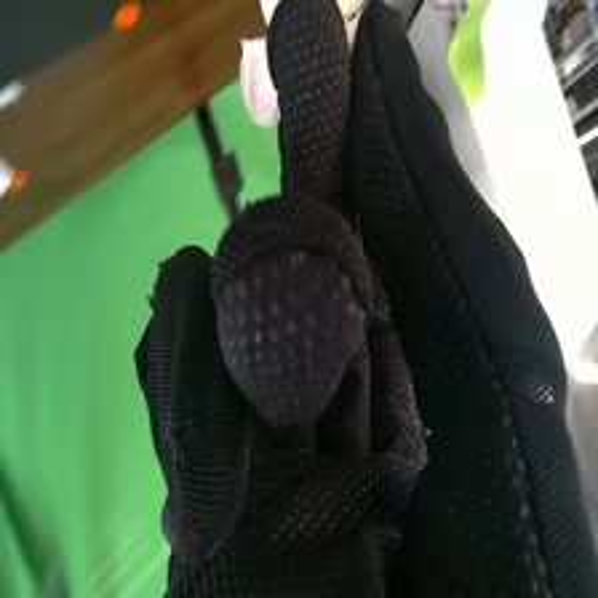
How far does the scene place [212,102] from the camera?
41.1 centimetres

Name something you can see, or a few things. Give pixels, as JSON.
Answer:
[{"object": "black glove", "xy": [286, 321]}]

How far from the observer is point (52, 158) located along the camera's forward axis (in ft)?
0.920

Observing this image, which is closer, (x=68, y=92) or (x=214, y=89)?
(x=68, y=92)

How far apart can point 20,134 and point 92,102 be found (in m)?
0.054

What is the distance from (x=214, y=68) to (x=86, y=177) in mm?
156

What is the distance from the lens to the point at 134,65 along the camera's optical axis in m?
0.273

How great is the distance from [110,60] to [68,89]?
3.5 cm

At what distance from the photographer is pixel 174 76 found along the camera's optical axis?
1.026 ft

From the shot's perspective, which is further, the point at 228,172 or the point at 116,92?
the point at 228,172

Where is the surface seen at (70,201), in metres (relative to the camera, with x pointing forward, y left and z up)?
(0.334, 0.258, 0.060)

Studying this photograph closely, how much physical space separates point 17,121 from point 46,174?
5.5cm

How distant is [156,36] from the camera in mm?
268

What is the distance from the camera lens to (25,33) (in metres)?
0.202

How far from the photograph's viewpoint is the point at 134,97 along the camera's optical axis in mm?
298

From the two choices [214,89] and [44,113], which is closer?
[44,113]

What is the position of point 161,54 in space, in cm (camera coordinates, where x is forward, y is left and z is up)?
(28.3, 13.3, 12.9)

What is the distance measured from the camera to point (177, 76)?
31.6 cm
